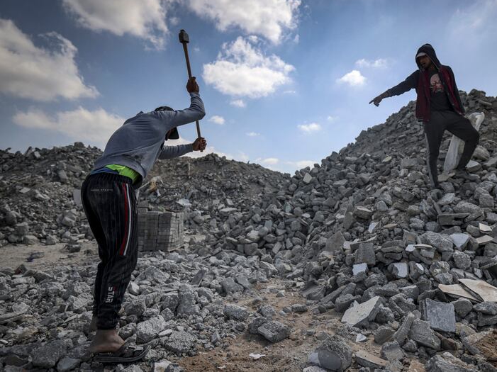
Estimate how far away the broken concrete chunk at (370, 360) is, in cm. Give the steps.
Edges: (354, 353), (385, 367)
Actual span ≈ 25.2 cm
Span in pixels = √((385 - 354)² + (367 - 353)²) = 34 px
Focal length ≈ 290 px
Distance = focal length · actual span / span in pixels = 290 · 25.2 / 34 = 214.9 cm
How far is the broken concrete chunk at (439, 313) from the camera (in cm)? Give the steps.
Edges: (440, 301), (440, 331)
Actual span ≈ 27.2 cm
Span in pixels = 331 - 301 = 30 px
Distance = focal length · actual span / span in pixels = 290 · 27.2 / 30 = 262.9 cm
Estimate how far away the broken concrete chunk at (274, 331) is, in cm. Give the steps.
Edges: (257, 332), (290, 332)
Actual span ≈ 31.1 cm
Span in pixels = 290 - 257 = 33 px
Distance = focal length · actual span / span in pixels = 290 · 31.1 / 33 = 273.3 cm
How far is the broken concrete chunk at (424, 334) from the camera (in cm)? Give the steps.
Edges: (410, 327), (440, 343)
Actual span ≈ 28.1 cm
Span in pixels = √((440 - 410)² + (343 - 327)²) = 34 px
Distance = focal length · actual span / span in pixels = 290 · 28.1 / 34 = 239.7 cm
